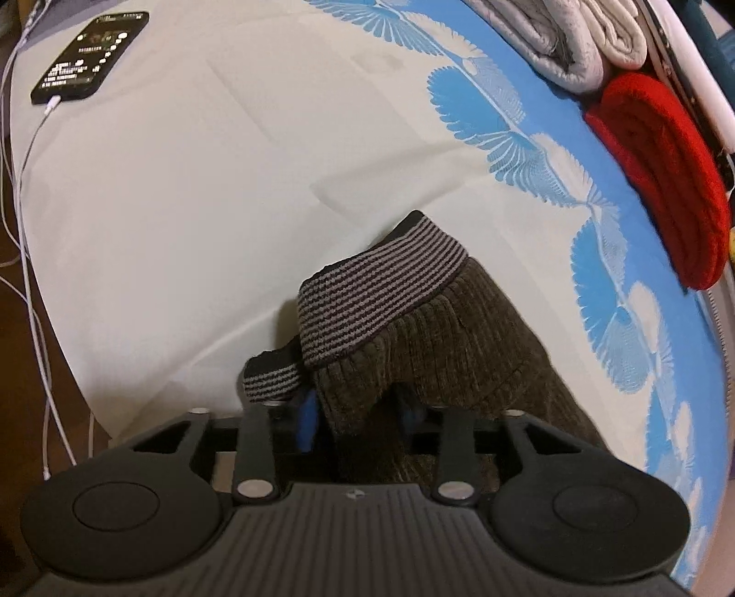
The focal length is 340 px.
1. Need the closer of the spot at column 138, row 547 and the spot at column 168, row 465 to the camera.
the spot at column 138, row 547
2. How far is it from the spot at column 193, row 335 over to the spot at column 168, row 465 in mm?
approx. 133 millimetres
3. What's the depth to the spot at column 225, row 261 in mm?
approx. 201 millimetres
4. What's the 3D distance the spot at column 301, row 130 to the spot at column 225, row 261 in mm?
approx. 133 millimetres
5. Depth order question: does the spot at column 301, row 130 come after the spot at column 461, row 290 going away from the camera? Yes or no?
yes
